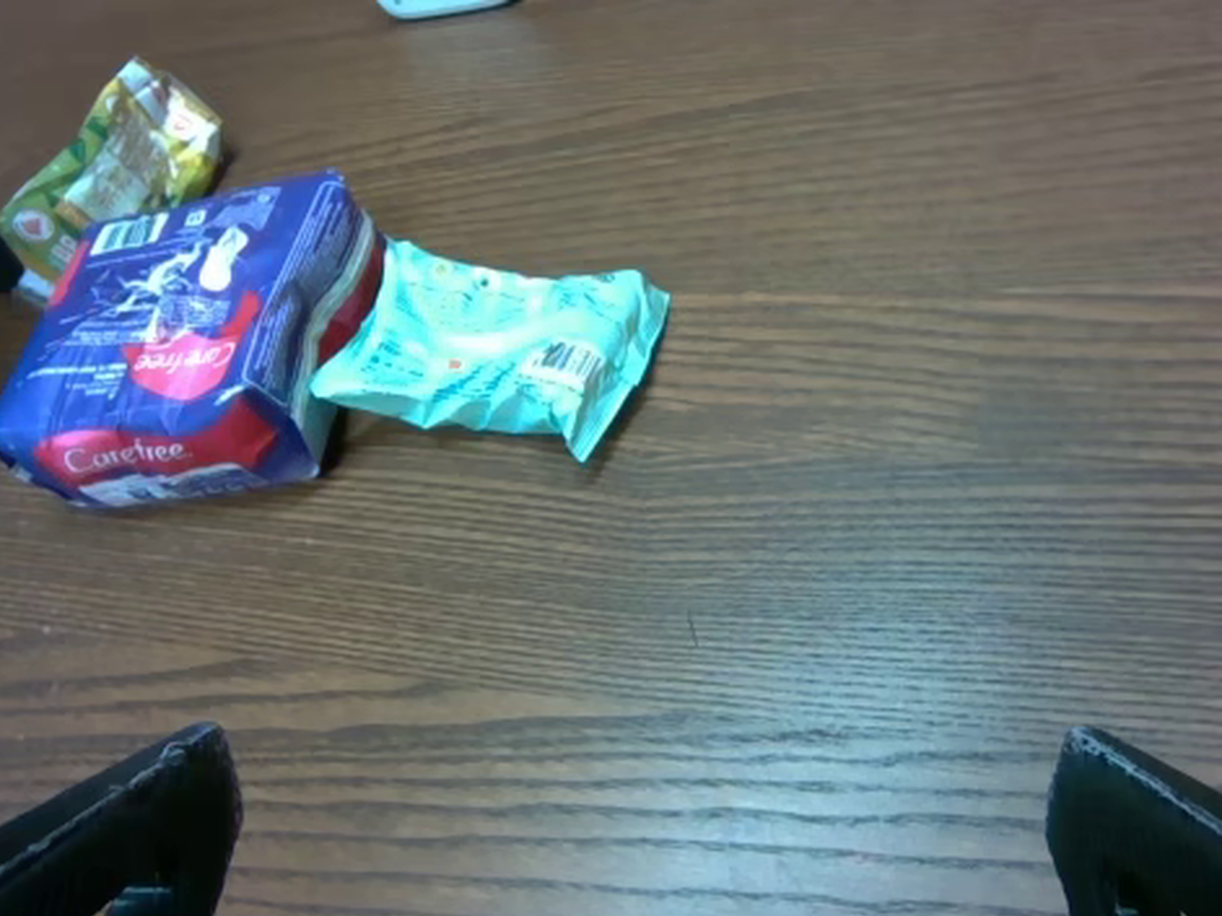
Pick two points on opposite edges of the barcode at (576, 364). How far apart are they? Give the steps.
True span ≈ 2.3 cm
Endpoints: (538, 355), (599, 370)
Span in pixels = √((599 - 538)² + (370 - 355)²) = 63 px
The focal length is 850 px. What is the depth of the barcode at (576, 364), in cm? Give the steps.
Depth = focal length · true span / span in pixels = 850 · 2.3 / 63 = 31.0 cm
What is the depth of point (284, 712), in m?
0.28
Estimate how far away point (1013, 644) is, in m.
0.24
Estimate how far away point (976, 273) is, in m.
0.31
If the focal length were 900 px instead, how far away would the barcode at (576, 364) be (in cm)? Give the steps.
Depth = focal length · true span / span in pixels = 900 · 2.3 / 63 = 32.9 cm
